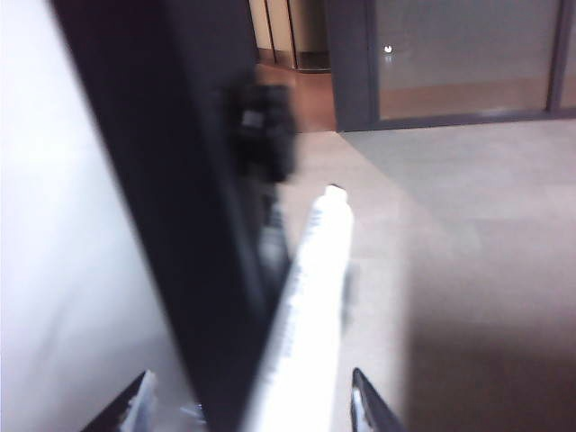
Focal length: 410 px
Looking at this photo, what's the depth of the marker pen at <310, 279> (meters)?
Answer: 0.118 m
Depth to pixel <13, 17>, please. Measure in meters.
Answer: 0.102 m
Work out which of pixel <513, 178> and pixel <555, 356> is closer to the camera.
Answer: pixel <555, 356>
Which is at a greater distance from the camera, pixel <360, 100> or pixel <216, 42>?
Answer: pixel <360, 100>
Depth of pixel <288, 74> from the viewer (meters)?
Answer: 3.869 m
